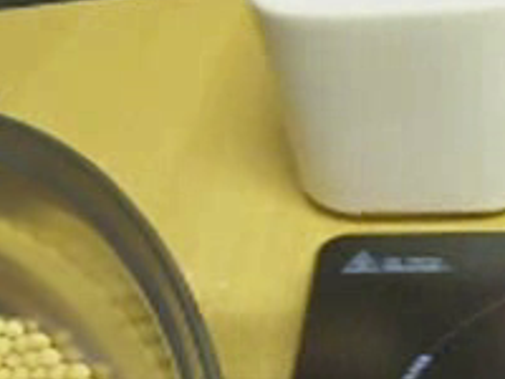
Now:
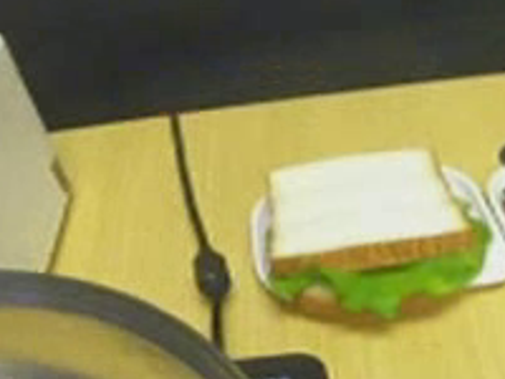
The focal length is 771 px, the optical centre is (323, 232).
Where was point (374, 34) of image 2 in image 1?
out of view
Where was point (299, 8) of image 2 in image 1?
out of view
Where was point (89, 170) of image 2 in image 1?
out of view
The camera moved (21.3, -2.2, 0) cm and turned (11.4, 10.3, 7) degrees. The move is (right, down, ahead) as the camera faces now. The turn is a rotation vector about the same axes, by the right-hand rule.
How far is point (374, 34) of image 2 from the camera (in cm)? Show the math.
Same point in image 1: out of view, so can't triangulate
Depth ≈ 68.3 cm
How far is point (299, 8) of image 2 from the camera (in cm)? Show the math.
Same point in image 1: out of view, so can't triangulate
Depth ≈ 65.5 cm
